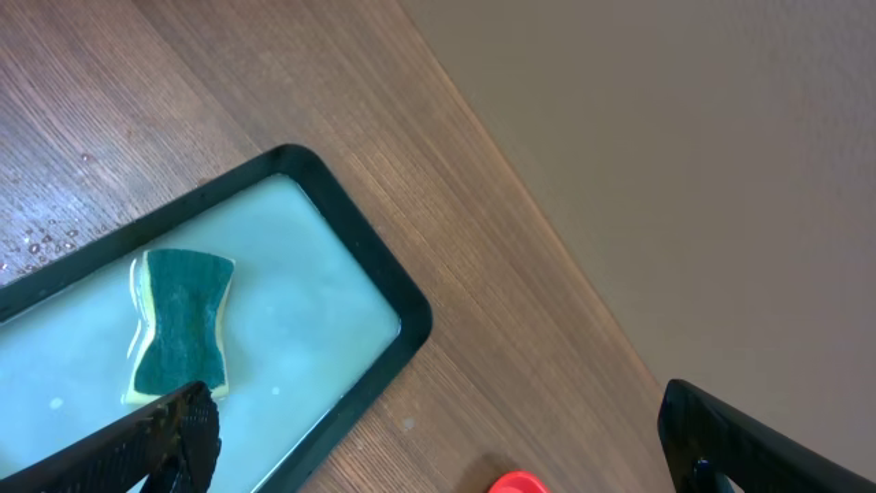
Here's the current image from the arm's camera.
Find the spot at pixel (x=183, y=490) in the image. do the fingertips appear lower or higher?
Higher
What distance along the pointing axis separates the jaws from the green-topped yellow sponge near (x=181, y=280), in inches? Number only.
6.4
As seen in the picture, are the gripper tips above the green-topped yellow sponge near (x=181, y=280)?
Nope
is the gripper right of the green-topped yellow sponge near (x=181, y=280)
Yep
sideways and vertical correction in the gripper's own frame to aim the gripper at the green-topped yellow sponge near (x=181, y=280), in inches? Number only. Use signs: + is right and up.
-6.2, -2.5
